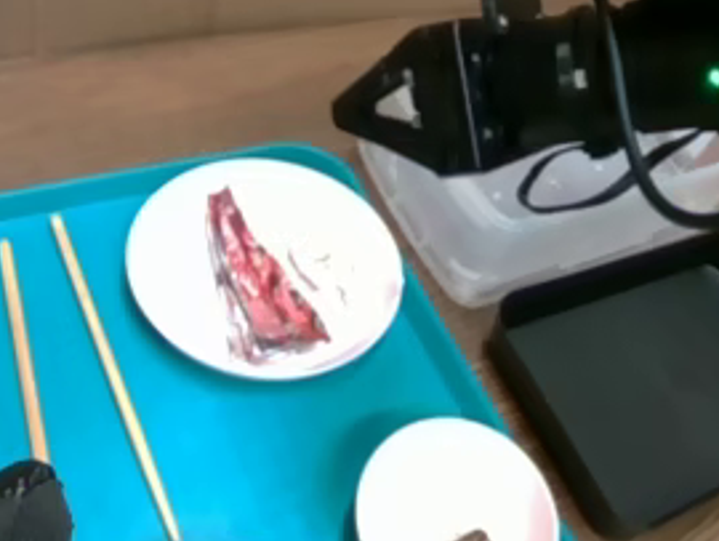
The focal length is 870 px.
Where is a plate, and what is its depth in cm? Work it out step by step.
Position in the image: (264, 270)
Edges: (129, 270), (403, 270)
Size in the image = 403 − 129 = 274 px
True size ≈ 18.5 cm
Depth = focal length × true size / size in the image = 870 × 18.5 / 274 = 58.7 cm
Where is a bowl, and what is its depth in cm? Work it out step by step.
Position in the image: (448, 483)
Edges: (355, 523), (557, 523)
Size in the image = 557 − 355 = 202 px
True size ≈ 12.0 cm
Depth = focal length × true size / size in the image = 870 × 12.0 / 202 = 51.7 cm
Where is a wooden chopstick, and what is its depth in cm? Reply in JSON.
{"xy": [59, 227], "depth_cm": 58.0}
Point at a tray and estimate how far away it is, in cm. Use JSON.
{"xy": [259, 443], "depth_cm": 52.9}
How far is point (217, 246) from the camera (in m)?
0.602
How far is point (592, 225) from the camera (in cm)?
65.6
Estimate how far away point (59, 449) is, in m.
0.489
